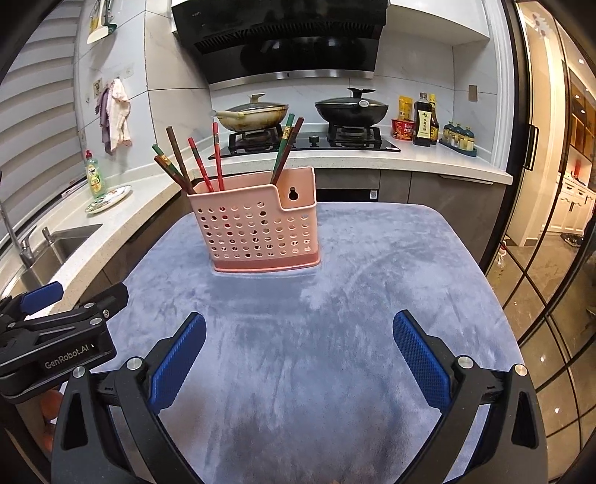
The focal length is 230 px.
Operator: Relative to the camera, is the surface at (x=446, y=249) farther off than the surface at (x=270, y=302)? Answer yes or no.
Robot: yes
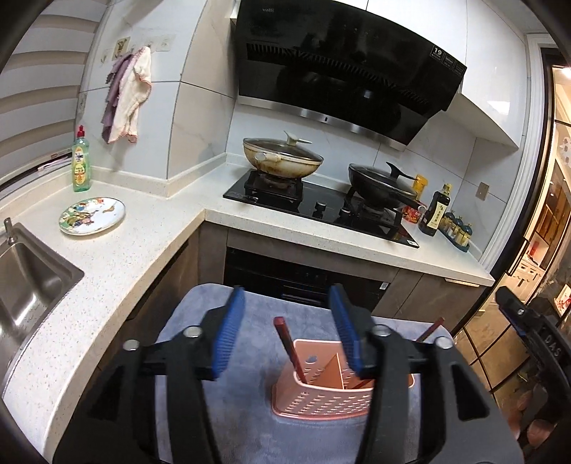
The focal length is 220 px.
Operator: Relative to the camera, is the surface at (x=162, y=220) farther off than the surface at (x=221, y=253)? Answer yes or no.
Robot: no
